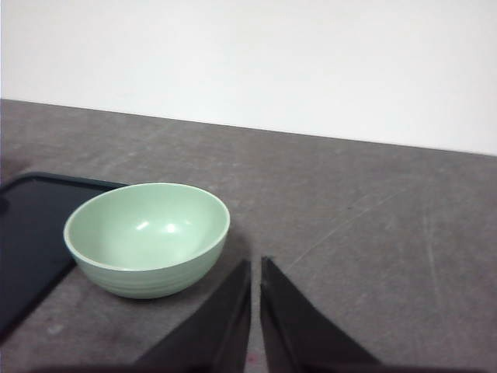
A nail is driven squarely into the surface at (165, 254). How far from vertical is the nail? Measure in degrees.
3°
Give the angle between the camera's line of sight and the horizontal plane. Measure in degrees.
28°
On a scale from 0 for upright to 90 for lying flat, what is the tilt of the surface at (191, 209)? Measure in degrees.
21°
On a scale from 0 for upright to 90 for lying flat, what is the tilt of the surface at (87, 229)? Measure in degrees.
18°
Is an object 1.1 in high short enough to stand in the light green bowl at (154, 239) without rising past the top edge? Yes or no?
Yes
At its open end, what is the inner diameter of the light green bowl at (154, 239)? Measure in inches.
5.2 in
